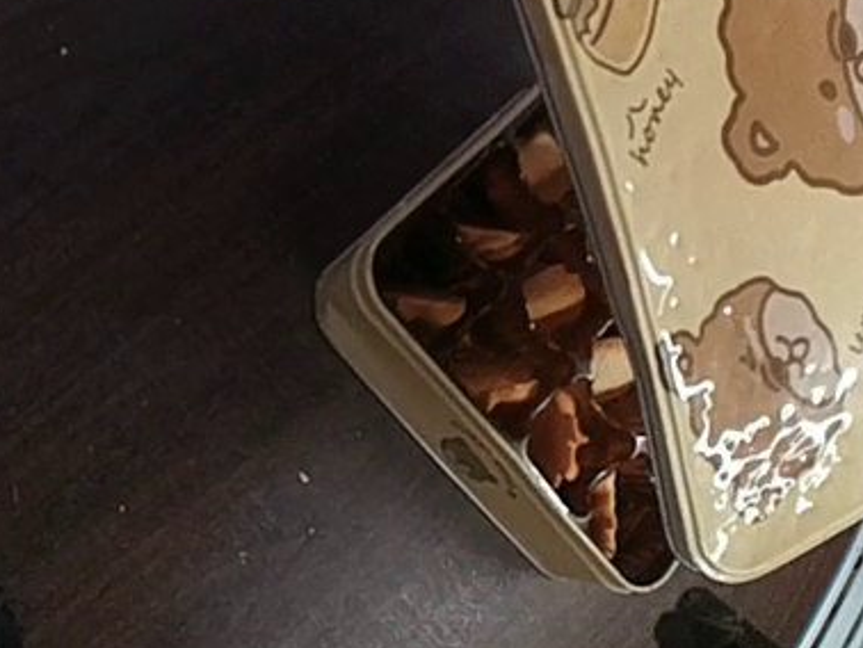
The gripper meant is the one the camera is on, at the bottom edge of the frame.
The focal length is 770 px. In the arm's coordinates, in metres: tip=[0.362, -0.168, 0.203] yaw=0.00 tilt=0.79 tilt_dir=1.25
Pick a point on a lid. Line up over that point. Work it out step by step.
Lid: at (779, 44)
Spot straight below the gripper: (184, 541)
Offset right in the picture: about 0.114 m
Offset up in the picture: about 0.121 m
Picture right, in the arm's axes = (cos(yaw), sin(yaw)) = (cos(0.00), sin(0.00)) = (1.000, 0.000)
Picture up, in the arm's axes = (-sin(yaw), cos(yaw)) = (0.000, 1.000)
Move = offset right * picture right + offset up * picture up = 0.114 * (1.000, 0.000) + 0.121 * (0.000, 1.000) = (0.114, 0.121) m
New position = tip + move = (0.362, -0.168) + (0.114, 0.121) = (0.476, -0.047) m
Distance to move = sqrt(0.114^2 + 0.121^2) = 0.166 m
Lined up before moving (within 0.02 m)? 0.166 >= 0.02, so no
